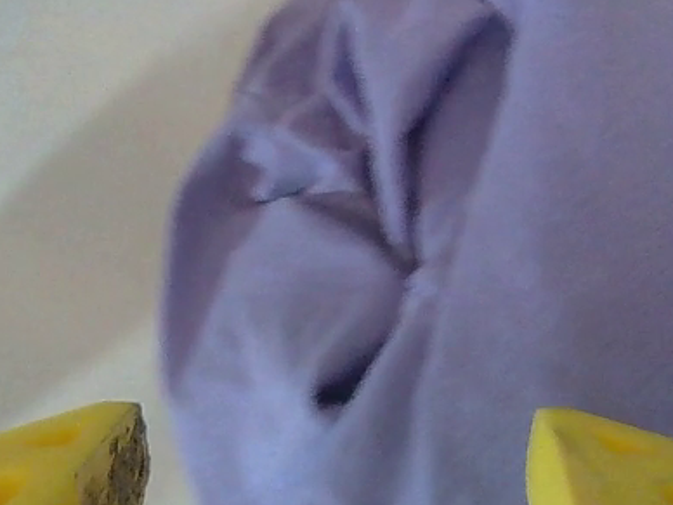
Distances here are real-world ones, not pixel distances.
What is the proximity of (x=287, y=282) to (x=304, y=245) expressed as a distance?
0.011 meters

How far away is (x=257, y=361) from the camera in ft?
0.581

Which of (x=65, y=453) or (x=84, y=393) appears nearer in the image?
(x=65, y=453)

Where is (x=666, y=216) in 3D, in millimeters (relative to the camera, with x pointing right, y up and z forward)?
(59, 7, 121)

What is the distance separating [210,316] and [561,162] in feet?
0.398

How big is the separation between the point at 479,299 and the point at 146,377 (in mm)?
185

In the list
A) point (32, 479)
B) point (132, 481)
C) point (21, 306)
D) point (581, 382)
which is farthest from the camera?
point (21, 306)

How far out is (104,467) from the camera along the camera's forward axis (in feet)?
0.268

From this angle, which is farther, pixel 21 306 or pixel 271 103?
pixel 21 306

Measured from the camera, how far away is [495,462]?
0.116 meters

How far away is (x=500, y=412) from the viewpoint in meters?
0.117

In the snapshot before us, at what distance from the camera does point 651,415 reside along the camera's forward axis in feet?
0.369

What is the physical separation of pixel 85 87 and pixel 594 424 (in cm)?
31.4

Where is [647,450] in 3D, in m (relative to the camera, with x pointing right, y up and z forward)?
(0.035, -0.022, 0.079)

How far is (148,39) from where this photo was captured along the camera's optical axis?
0.326 metres

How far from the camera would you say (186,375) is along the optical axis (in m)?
0.207

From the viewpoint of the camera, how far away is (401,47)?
0.544ft

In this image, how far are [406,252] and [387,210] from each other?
1.1cm

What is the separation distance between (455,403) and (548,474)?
0.032 meters

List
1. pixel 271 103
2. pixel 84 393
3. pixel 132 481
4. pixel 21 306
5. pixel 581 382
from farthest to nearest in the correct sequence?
pixel 21 306
pixel 84 393
pixel 271 103
pixel 581 382
pixel 132 481

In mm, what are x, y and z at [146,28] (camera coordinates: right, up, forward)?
(-94, 111, 328)

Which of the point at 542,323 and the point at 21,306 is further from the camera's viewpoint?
the point at 21,306

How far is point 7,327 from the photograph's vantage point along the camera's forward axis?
1.034 ft
